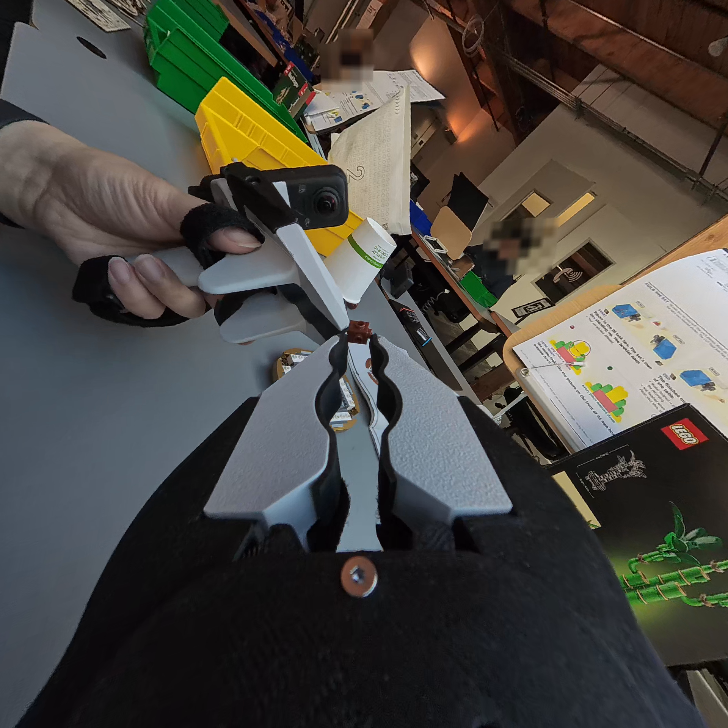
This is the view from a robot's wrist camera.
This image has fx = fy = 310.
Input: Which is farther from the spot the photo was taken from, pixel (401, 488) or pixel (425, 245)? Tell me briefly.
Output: Pixel (425, 245), I'd say.
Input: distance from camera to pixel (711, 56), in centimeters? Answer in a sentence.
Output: That's 290.2 cm.
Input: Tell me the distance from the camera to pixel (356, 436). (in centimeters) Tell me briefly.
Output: Maybe 33.9 cm.
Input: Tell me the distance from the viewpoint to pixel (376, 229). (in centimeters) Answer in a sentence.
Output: It's about 45.1 cm away.
